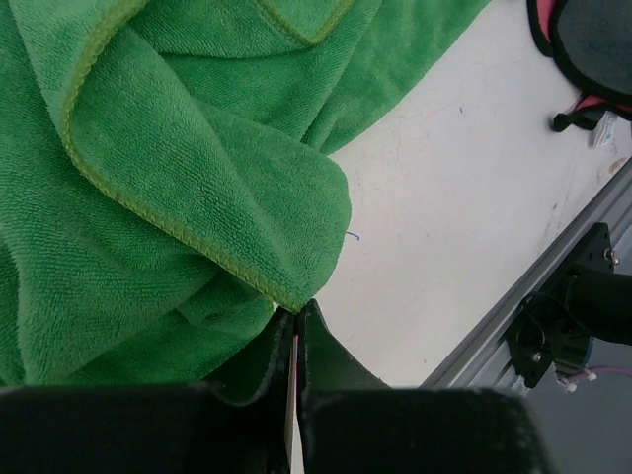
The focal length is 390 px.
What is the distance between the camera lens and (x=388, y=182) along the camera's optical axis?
24.4 cm

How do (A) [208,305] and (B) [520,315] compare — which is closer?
(A) [208,305]

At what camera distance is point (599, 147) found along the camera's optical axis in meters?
0.419

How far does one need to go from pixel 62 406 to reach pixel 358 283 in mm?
210

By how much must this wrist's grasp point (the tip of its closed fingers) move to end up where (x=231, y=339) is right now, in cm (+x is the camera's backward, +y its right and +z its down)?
(-3.2, -3.4, 2.2)

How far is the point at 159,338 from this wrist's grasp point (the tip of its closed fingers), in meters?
0.065

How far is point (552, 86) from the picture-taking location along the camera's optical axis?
35.1cm

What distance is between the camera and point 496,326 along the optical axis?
0.329 metres

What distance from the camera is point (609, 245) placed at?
1.387 ft

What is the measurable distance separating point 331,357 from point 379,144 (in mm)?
175

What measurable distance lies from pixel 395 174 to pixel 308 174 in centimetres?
10.6

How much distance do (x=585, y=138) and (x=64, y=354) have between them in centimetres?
47.2

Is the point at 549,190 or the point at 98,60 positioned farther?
the point at 549,190

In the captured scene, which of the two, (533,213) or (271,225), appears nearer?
(271,225)

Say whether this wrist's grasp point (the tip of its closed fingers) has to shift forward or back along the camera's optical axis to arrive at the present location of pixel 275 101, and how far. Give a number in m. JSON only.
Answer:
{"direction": "forward", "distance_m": 0.033}

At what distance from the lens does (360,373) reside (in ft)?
0.259

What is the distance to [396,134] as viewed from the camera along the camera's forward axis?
244 mm

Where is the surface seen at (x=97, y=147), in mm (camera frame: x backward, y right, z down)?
(-119, -70, -29)

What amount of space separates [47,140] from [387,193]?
0.178m

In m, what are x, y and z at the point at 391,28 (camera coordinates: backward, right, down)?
(-0.227, 0.041, -0.126)

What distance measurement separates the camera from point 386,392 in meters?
0.033

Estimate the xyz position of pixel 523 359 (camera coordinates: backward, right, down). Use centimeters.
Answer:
(-33.9, 17.9, 10.6)

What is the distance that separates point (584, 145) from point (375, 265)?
1.005 feet

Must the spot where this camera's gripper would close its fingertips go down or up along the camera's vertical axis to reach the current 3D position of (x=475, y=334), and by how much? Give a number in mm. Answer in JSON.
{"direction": "down", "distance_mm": 53}

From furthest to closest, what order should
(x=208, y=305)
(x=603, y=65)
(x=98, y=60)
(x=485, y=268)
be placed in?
(x=603, y=65)
(x=485, y=268)
(x=208, y=305)
(x=98, y=60)

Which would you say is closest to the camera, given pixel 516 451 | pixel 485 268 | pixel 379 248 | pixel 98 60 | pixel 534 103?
pixel 516 451

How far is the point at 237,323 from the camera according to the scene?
170 mm
